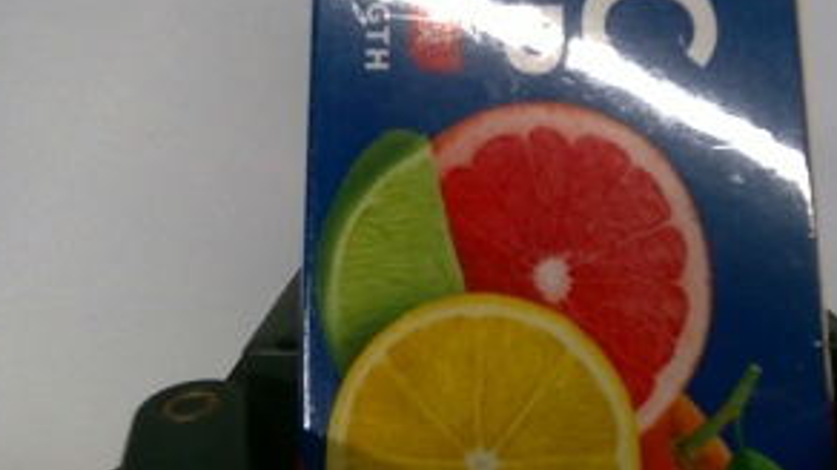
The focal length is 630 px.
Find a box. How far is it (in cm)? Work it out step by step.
Location: (566, 391)
Edges: (308, 239), (815, 239)
Apparent span = 815 - 308 = 507 px
Actual span ~ 5.0 cm
Depth = focal length * actual span / apparent span = 630 * 5.0 / 507 = 6.2 cm
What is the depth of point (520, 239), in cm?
6.0
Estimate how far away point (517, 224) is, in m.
0.060
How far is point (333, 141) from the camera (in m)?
0.062
